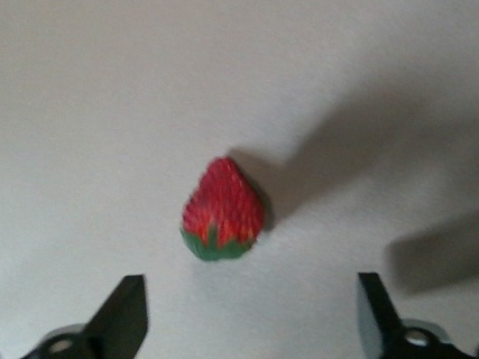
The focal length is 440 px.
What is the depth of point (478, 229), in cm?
13.6
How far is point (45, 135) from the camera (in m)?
0.241
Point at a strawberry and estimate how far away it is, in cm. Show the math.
Pixel: (224, 214)
Edge pixels: (200, 257), (246, 178)
Apparent size = √((246 - 200)² + (257 - 178)²) = 91 px
Physical size ≈ 3.5 cm
Depth = focal length · physical size / apparent size = 440 · 3.5 / 91 = 16.9 cm
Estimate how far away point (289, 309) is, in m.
0.185
